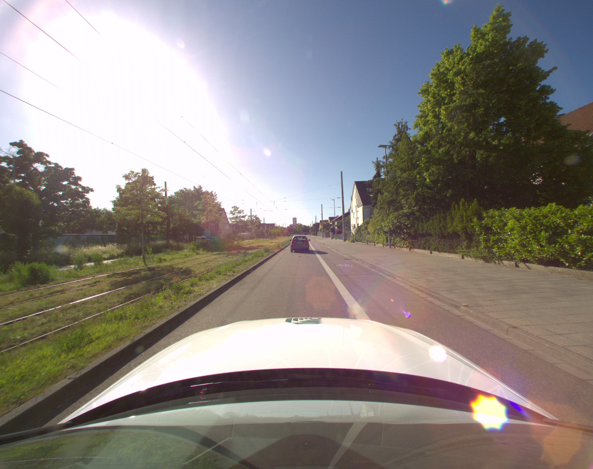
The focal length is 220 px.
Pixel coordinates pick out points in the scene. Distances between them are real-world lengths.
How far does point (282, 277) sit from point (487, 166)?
1184 centimetres

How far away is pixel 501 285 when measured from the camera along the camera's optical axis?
5.42 metres

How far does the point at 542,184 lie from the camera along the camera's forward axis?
1108 cm

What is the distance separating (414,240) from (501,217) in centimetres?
668

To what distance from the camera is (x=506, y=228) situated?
793cm

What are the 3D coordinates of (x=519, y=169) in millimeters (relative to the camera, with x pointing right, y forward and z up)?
(11255, 11392, 3237)

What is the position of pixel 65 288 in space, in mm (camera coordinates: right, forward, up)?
(-7475, 7061, -1734)

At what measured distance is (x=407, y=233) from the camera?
15.2 meters

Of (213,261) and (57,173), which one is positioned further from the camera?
(57,173)

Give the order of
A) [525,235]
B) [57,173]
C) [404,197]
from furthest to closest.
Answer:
[57,173], [404,197], [525,235]

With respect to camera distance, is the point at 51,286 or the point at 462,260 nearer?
the point at 51,286

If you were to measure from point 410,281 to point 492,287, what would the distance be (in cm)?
182

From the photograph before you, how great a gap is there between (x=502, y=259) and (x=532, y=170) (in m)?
5.87

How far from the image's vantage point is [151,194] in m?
15.3

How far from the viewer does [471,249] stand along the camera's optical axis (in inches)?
388

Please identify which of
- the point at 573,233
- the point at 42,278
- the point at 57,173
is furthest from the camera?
the point at 57,173

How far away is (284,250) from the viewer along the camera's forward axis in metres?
22.6

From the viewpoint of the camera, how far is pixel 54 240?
85.6ft

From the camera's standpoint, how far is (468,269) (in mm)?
7731

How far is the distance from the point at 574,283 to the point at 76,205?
36592 mm

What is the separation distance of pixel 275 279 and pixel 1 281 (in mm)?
9576

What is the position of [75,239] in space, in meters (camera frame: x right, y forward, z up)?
(-28.94, 28.53, -0.79)

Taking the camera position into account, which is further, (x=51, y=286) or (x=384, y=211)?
(x=384, y=211)
